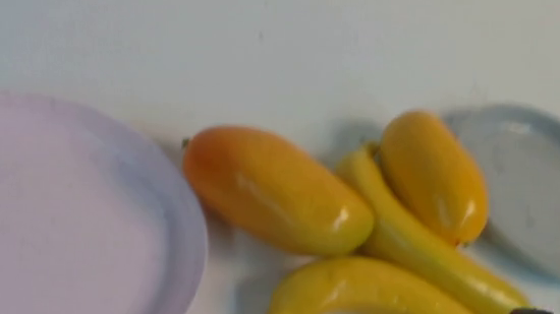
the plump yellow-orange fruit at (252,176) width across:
5.8 centimetres
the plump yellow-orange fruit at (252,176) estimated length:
11.7 centimetres
